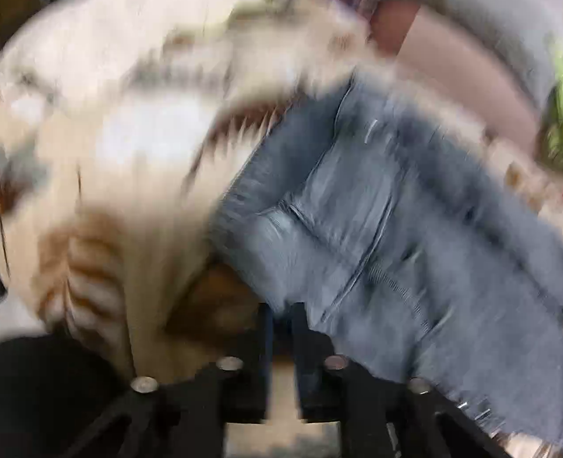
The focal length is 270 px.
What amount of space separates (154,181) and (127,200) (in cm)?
2.3

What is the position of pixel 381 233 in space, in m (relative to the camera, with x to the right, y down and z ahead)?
(0.062, 0.002, 0.160)

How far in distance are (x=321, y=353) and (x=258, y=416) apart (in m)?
0.03

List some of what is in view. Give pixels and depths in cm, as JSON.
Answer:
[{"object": "cream patterned cloth", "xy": [111, 150], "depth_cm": 17.5}]

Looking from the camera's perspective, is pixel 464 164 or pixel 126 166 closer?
pixel 126 166

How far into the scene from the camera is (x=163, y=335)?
5.16 inches

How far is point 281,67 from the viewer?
235 mm

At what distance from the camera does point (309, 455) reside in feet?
0.40

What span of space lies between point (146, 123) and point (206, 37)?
22.0 cm

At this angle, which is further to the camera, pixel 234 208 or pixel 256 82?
pixel 256 82

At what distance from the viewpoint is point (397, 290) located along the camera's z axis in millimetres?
146

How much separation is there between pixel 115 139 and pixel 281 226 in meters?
0.15

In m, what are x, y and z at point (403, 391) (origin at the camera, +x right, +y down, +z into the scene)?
(0.034, 0.045, 0.060)

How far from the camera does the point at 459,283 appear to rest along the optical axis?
162 mm

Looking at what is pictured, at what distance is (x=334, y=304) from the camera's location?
138 millimetres

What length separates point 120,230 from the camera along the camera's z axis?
5.91 inches

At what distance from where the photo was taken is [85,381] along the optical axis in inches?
4.08

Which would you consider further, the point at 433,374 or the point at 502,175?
the point at 502,175
